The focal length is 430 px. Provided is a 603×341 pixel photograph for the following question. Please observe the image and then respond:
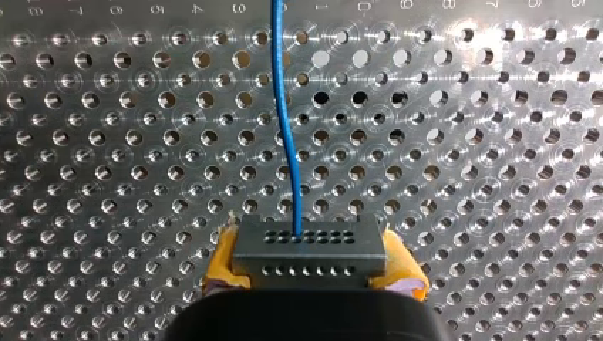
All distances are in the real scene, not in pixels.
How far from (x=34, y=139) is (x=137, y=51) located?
3.04 inches

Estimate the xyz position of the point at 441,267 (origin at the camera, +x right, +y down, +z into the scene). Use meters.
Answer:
(0.081, 0.050, 0.253)

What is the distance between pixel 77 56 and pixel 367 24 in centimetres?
14.6

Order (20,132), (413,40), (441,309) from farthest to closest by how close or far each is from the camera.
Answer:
(441,309) → (20,132) → (413,40)

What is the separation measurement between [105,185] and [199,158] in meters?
0.056

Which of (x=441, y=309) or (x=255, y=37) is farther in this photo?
(x=441, y=309)

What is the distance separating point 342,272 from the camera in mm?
115

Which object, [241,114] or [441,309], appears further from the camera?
[441,309]

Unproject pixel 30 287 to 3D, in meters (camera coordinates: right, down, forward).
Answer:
(-0.168, 0.065, 0.265)

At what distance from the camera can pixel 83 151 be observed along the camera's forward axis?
23.5 centimetres

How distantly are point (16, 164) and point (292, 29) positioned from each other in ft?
0.553

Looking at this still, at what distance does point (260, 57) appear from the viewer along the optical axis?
0.215 metres

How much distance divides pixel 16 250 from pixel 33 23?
0.437 feet

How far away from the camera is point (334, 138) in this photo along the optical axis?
0.228 metres

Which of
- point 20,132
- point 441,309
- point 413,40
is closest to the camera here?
point 413,40

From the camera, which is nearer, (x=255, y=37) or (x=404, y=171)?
(x=255, y=37)

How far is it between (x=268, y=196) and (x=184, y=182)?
0.047 m

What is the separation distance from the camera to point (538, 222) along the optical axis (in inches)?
9.49

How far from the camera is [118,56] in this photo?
0.217 metres

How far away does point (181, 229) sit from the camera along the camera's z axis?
0.249 meters

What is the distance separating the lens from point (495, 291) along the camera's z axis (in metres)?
0.257

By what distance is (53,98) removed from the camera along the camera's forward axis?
226mm

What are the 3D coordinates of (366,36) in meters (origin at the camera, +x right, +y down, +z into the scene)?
(0.031, -0.072, 0.210)
